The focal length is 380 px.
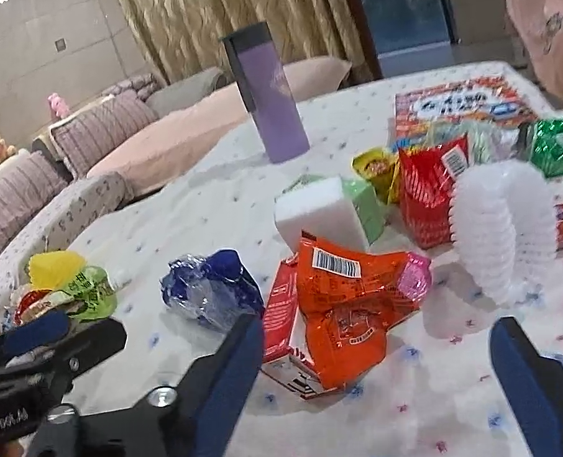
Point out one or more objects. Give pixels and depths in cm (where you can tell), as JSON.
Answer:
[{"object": "orange wrapper", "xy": [352, 300], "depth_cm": 20.3}, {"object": "white foam net", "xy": [501, 222]}, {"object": "red carton", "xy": [283, 312], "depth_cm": 22.6}, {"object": "white foam block", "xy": [320, 219], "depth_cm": 24.4}]

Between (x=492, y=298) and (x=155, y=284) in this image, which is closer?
(x=492, y=298)

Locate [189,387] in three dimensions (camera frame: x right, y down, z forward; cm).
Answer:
(-2.4, 3.8, 8.5)

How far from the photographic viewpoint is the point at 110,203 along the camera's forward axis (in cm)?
176.7

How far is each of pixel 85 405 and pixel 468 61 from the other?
317.5cm

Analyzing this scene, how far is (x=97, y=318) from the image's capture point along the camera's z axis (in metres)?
0.388

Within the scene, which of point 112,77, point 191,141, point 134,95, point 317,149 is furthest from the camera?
point 112,77

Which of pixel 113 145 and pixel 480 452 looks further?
pixel 113 145

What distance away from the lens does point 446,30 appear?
3140 millimetres

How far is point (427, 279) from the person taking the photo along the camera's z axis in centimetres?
24.1

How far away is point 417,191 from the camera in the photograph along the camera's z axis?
260 mm

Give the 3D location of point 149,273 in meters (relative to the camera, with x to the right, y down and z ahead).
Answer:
(-0.158, 0.052, 0.432)

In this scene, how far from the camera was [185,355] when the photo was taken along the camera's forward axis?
29.4cm

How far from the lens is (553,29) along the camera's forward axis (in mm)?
1039

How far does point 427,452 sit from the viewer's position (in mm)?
156

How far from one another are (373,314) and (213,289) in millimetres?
122

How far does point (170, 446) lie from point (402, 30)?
4.002m

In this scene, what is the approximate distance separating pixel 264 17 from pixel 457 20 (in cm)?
201.5
